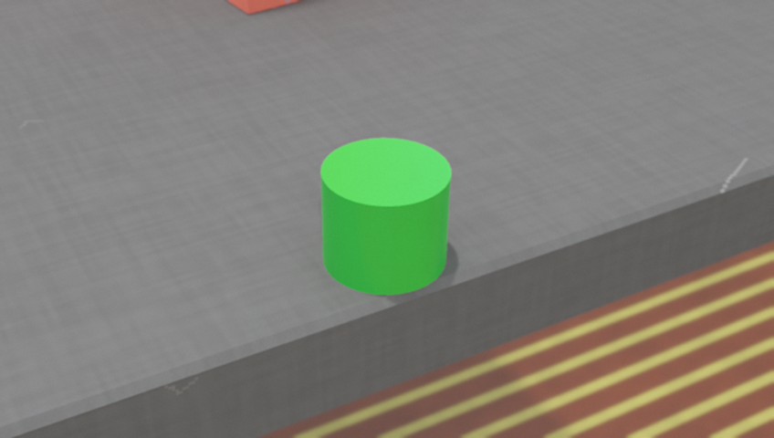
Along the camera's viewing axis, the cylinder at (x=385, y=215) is 0.24 metres out.
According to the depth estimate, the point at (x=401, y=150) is 0.26 metres from the camera.
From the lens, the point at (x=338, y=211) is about 0.25 metres away.
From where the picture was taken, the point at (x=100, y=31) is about 0.38 metres away.
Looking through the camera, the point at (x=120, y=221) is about 0.28 metres away.
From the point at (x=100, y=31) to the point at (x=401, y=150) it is 0.16 metres.
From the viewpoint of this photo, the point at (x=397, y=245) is 0.25 metres away.
